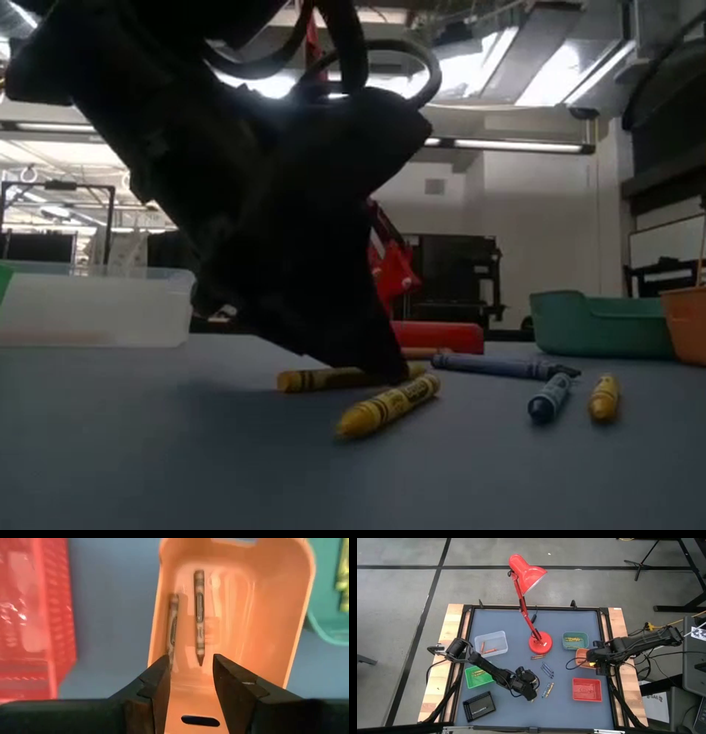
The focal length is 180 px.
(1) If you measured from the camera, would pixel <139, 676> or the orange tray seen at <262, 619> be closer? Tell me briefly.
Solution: Looks like pixel <139, 676>.
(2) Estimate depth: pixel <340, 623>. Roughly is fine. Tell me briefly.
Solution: Estimated at 17 centimetres.
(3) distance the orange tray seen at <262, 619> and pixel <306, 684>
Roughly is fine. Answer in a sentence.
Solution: It's about 10 centimetres.
